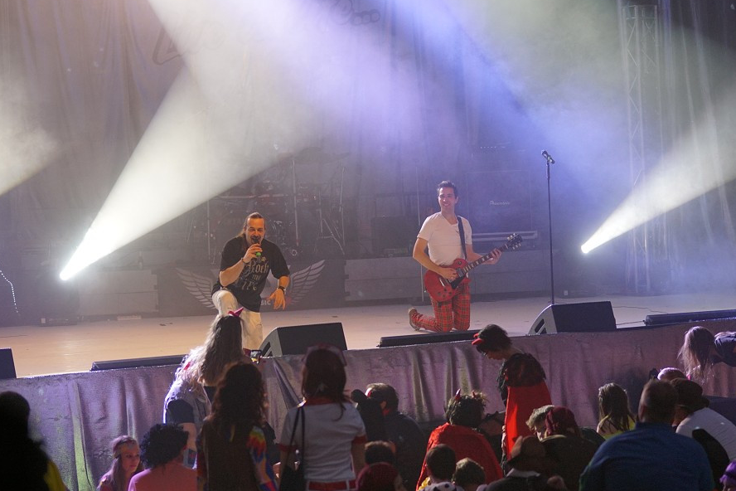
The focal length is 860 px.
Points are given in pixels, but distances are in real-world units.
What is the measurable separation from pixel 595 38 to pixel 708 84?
193cm

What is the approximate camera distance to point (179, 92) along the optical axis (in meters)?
13.5

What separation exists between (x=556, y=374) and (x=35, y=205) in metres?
9.61

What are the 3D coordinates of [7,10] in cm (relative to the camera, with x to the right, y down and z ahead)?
(-534, -349, 1293)

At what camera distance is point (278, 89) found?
13808mm

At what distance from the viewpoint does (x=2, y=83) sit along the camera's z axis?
42.2ft

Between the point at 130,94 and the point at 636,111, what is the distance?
7.68m

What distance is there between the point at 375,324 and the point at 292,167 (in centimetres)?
452

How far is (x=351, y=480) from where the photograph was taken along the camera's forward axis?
328cm

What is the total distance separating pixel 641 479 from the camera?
289cm

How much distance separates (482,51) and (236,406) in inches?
468

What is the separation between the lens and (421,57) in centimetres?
1407

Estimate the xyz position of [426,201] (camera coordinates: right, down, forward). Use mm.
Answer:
(943, -715, 13914)

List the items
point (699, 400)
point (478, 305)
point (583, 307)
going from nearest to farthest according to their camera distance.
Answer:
point (699, 400) < point (583, 307) < point (478, 305)

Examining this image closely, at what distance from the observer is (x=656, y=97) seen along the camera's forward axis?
13.0m

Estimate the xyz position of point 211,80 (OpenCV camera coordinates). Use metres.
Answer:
(-2.44, -2.57, 13.54)

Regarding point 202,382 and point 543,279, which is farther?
point 543,279

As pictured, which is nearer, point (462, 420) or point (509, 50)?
point (462, 420)

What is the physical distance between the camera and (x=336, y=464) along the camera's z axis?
3260 millimetres

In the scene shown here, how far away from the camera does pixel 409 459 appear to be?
459 centimetres

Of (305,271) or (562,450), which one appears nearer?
(562,450)

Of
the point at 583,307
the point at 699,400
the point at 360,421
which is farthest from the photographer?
the point at 583,307

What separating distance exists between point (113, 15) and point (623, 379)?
995cm
